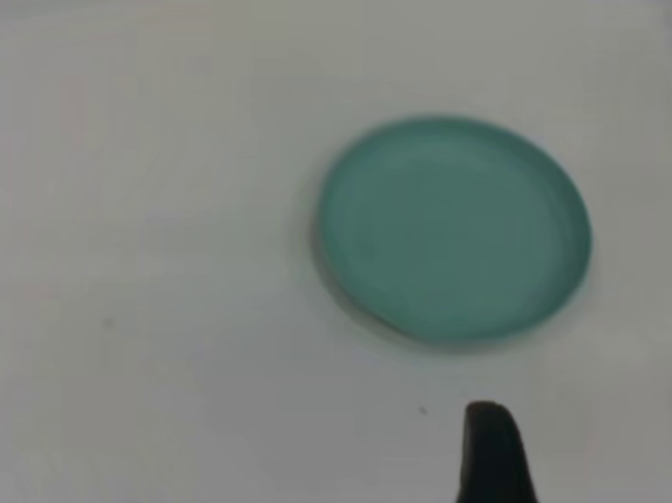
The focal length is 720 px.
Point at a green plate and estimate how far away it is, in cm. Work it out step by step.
Position in the image: (454, 231)
Edges: (319, 230), (590, 230)
Span in the image = 590 - 319 = 271 px
Actual span ≈ 19.6 cm
Depth = focal length · actual span / span in the image = 720 · 19.6 / 271 = 52.1 cm
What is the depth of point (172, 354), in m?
0.456
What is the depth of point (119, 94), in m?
0.545
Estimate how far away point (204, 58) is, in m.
0.570
